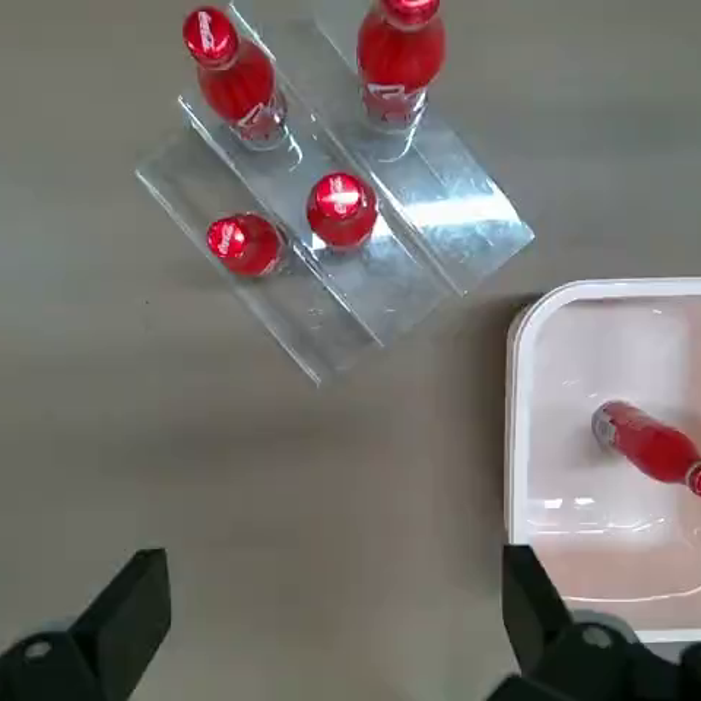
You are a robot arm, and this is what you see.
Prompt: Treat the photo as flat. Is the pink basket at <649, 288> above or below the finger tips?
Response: The pink basket at <649, 288> appears above the finger tips in the photo.

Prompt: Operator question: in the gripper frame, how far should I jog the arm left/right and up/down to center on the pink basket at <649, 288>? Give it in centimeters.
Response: The alignment correction needed for the pink basket at <649, 288> in the tool frame is 23.6 centimeters to the right and 7.1 centimeters up.

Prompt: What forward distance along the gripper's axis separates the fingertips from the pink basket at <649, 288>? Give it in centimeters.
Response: Something like 32.0 centimeters.

